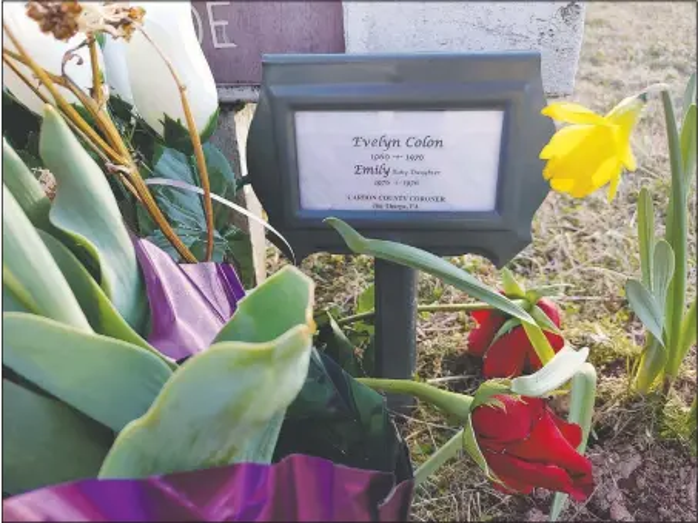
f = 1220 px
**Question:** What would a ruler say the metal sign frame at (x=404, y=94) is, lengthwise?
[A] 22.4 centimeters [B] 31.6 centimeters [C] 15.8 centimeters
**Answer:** C

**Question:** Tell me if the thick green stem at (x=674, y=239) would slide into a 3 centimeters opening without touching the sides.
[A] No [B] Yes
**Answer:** B

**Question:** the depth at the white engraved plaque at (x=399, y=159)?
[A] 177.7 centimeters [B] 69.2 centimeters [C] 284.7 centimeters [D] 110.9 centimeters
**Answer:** B

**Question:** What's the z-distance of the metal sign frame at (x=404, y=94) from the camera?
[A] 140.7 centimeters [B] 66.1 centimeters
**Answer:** B

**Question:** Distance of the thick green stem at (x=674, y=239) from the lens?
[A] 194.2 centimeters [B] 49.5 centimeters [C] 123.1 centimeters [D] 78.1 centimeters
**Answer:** D

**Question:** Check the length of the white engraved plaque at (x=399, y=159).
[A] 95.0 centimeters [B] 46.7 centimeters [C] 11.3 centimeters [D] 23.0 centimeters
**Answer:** C

